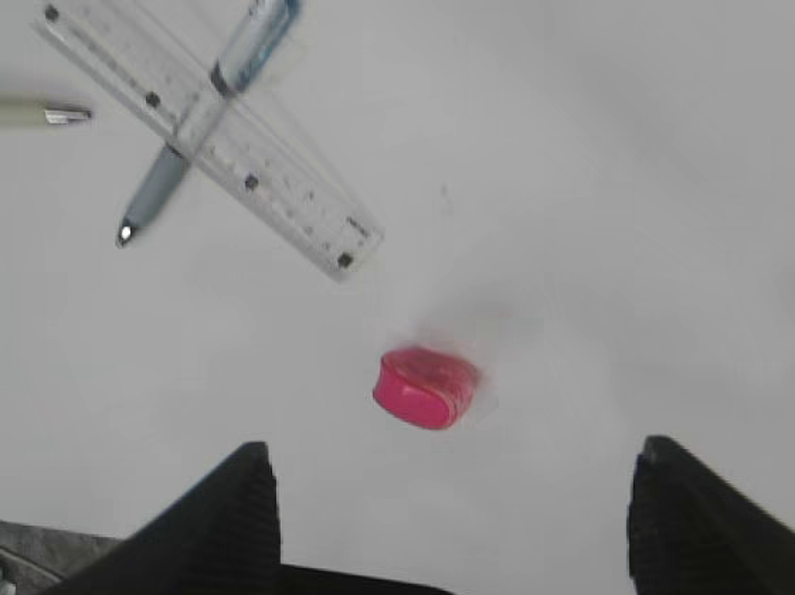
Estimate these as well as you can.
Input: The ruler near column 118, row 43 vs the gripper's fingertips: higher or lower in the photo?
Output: higher
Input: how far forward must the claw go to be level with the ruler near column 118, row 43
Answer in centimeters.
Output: 20.6 centimeters
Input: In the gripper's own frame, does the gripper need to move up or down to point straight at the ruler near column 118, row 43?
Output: up
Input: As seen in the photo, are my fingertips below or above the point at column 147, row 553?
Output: above
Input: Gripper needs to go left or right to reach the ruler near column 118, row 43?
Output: left
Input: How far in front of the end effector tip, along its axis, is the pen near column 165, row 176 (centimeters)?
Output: 19.6 centimeters
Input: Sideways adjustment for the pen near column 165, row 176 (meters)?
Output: 0.116 meters to the left
